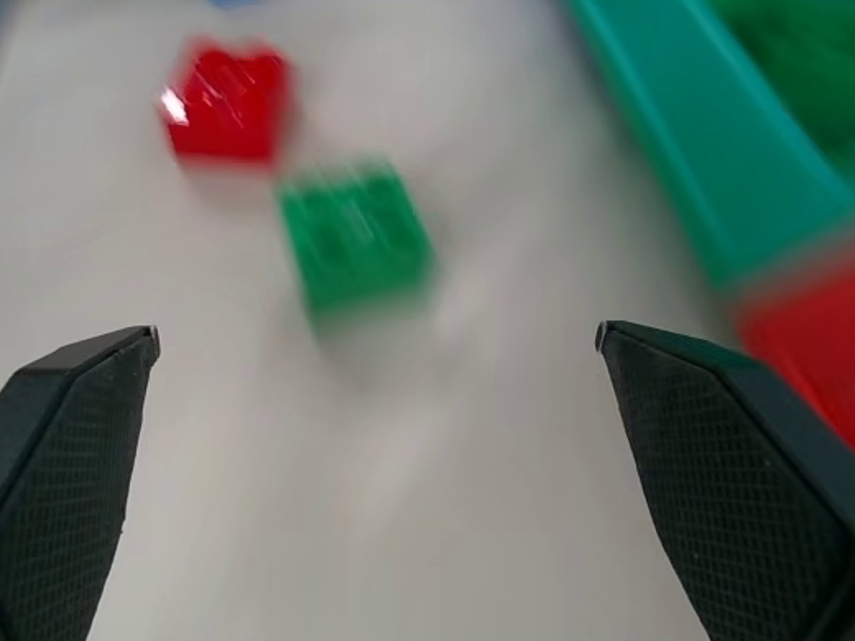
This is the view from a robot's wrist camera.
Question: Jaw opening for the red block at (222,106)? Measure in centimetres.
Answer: Probably around 4 centimetres.

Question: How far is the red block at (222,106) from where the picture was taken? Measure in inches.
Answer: Close to 7 inches.

